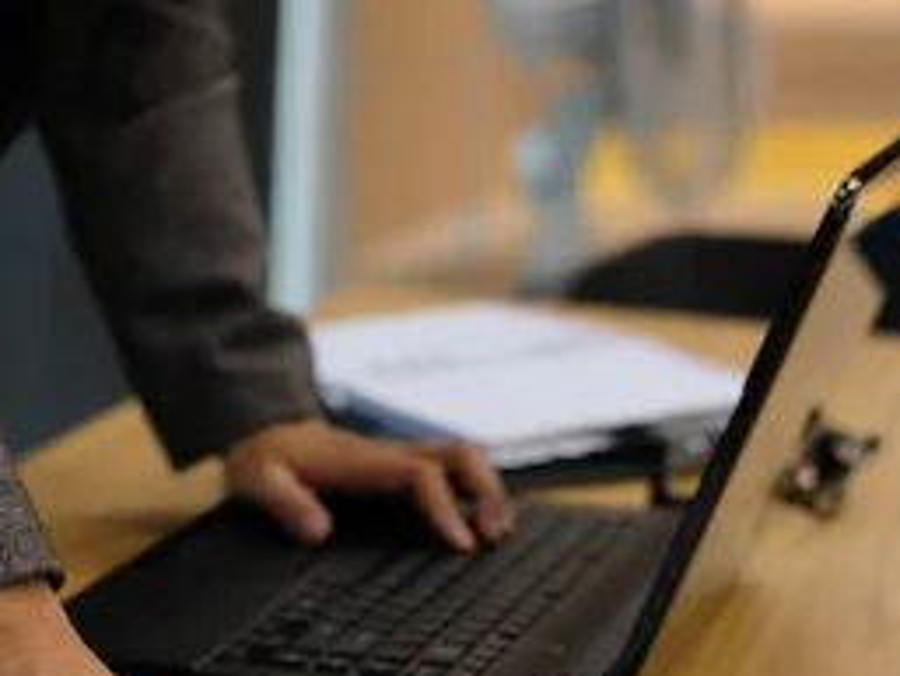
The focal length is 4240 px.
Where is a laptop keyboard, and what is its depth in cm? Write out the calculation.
Pixel: (425, 607)
Edge pixels: (211, 663), (635, 527)
Size in the image = sqrt((635 - 211)^2 + (663 - 527)^2) = 445 px
Real size: about 16.2 cm
Distance from the camera = focal length * real size / size in the image = 4240 * 16.2 / 445 = 154.4 cm
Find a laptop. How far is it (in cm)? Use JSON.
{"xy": [509, 597], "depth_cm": 155.3}
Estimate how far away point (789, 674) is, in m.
1.538
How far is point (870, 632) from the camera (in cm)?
159.4
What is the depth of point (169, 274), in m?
1.736
